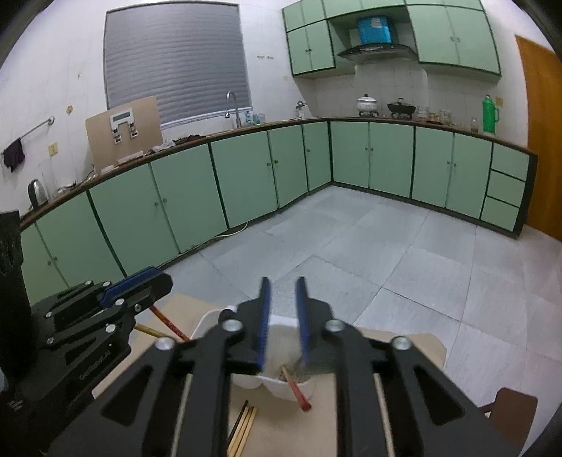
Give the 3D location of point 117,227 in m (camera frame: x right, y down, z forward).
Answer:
(-1.012, -0.009, 1.076)

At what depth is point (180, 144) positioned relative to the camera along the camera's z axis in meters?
1.23

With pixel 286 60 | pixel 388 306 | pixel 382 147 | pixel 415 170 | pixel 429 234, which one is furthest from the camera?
pixel 286 60

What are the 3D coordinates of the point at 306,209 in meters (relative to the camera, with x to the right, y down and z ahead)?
(0.231, -0.169, 1.956)

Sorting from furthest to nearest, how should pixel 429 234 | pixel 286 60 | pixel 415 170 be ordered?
1. pixel 286 60
2. pixel 415 170
3. pixel 429 234

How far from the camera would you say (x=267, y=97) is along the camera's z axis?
2.10 meters

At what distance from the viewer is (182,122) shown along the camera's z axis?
1622mm

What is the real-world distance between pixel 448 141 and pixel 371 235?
3.451 ft

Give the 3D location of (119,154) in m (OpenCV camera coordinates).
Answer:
(-1.081, -0.500, 1.111)

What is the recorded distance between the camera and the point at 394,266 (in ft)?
3.79

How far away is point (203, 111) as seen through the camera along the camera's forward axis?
1710 mm

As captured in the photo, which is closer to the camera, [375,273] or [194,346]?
[194,346]

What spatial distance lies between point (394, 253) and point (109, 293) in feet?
4.65

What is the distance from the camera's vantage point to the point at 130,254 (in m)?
1.17

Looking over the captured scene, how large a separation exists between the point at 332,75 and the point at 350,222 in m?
1.92

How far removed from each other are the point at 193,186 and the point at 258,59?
1660mm

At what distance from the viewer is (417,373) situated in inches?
2.01

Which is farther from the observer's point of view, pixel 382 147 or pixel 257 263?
pixel 382 147

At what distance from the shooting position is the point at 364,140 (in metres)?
1.89

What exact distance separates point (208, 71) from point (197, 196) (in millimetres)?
1271

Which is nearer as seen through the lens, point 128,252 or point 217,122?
point 128,252

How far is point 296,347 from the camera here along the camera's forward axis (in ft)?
0.74

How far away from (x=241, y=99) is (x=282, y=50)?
916 millimetres
